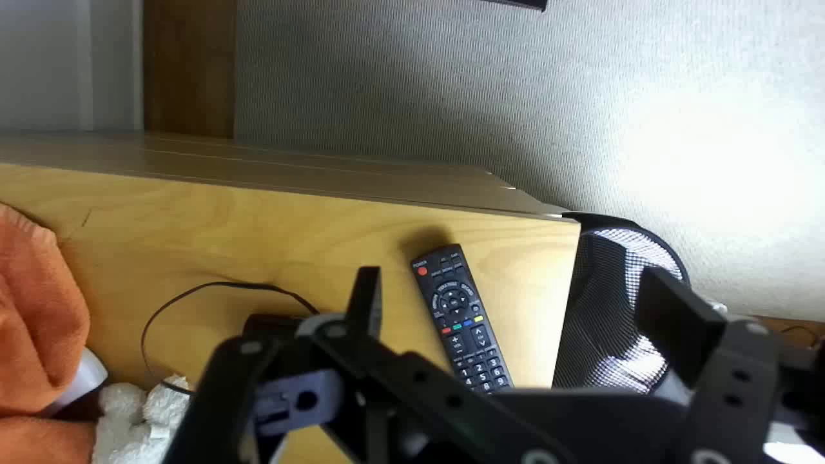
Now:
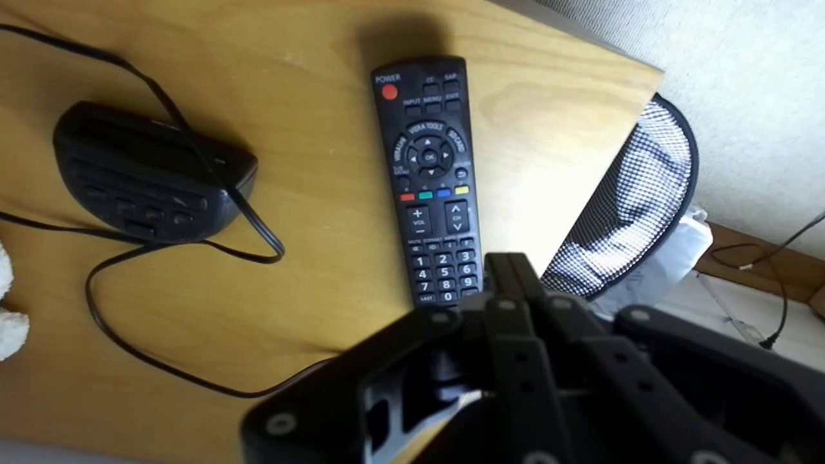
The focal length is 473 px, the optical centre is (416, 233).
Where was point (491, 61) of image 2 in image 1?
[477, 241]
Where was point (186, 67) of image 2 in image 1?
[307, 282]
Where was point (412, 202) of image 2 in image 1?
[450, 333]
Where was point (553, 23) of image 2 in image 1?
[506, 213]
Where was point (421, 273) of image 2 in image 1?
[468, 381]
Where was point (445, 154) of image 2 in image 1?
[462, 299]
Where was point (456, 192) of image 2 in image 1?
[475, 320]
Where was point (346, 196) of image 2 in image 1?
[409, 339]
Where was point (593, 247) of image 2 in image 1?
[627, 356]
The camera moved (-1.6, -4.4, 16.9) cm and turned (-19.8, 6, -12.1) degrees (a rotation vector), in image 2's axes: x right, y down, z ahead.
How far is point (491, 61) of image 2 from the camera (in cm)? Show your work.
In image 1: (477, 241)
Lens distortion: small
Without the rotation = (477, 241) rotated by (19.8, -6, 12.1) degrees = (444, 82)
Parallax in x = 444 - 491 = -47 px
Pixels from centre = 444 - 416 = 28 px
Depth = (focal length * move right - pixels from centre * move ahead) / parallax = (473 * (-1.6) - 28 * 16.9) / (-47) = (-756.8 - 473.2) / (-47) = -1230 / (-47) = 26.2 cm
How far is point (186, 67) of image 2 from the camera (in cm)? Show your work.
In image 1: (307, 282)
Lens distortion: small
Without the rotation = (307, 282) rotated by (19.8, -6, 12.1) degrees = (258, 84)
Parallax in x = 258 - 186 = 72 px
Pixels from centre = 258 - 416 = -158 px
Depth = (focal length * move right - pixels from centre * move ahead) / parallax = (473 * (-1.6) - (-158) * 16.9) / 72 = (-756.8 - (-2670.2)) / 72 = 1913.4 / 72 = 26.6 cm
